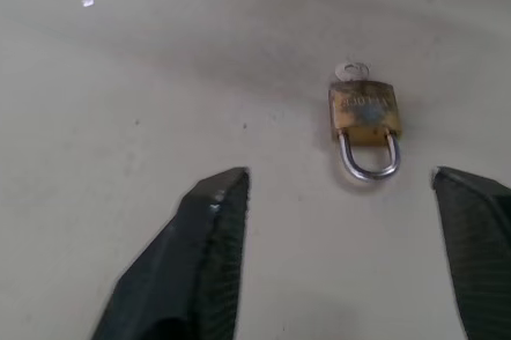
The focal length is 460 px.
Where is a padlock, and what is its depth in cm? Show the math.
Pixel: (363, 108)
Opposite edges: (333, 134), (400, 126)
Apparent size = √((400 − 333)² + (134 − 126)²) = 67 px
Real size ≈ 2.4 cm
Depth = focal length × real size ÷ apparent size = 460 × 2.4 ÷ 67 = 16.5 cm
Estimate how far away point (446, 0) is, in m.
0.22
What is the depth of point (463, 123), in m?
0.17
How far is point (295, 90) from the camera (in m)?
0.17
